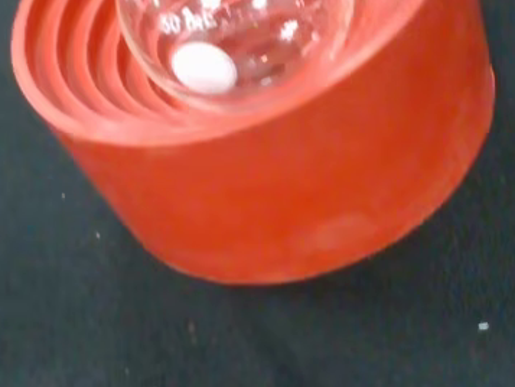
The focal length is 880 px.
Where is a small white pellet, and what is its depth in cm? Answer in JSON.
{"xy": [202, 67], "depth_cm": 16.7}
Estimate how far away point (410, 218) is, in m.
0.180
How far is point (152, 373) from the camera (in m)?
0.187
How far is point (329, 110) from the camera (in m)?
0.150
